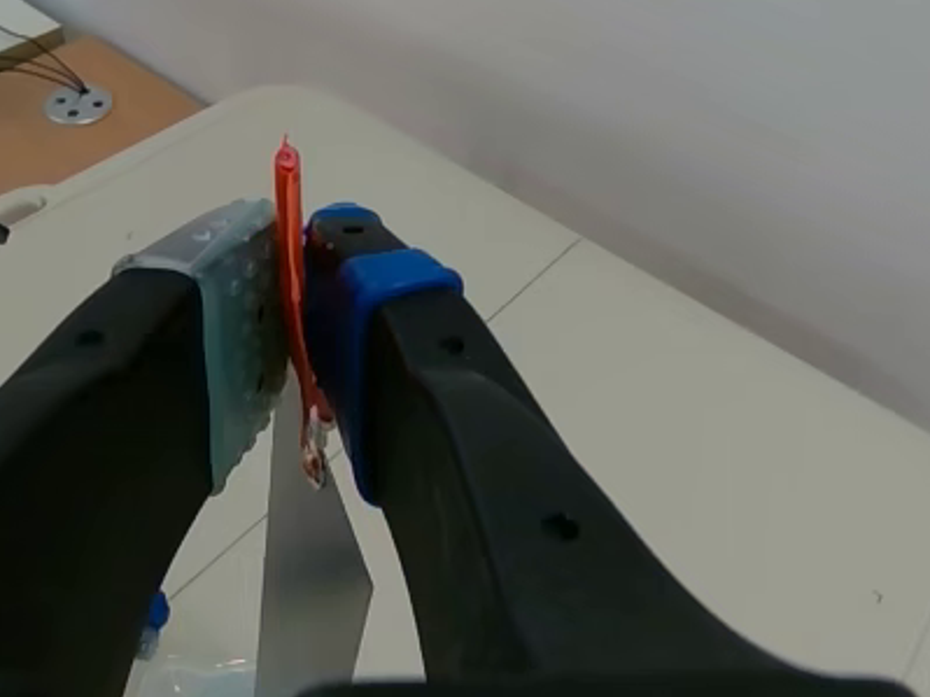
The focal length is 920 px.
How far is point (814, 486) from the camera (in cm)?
46.9
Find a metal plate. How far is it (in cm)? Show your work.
Position in the image: (71, 106)
Edge pixels: (45, 106), (110, 106)
Span in the image = 110 − 45 = 65 px
Actual span ≈ 7.4 cm
Distance from the camera = focal length × actual span / span in the image = 920 × 7.4 / 65 = 104.7 cm
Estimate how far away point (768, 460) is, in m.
0.478
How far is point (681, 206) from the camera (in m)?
0.705
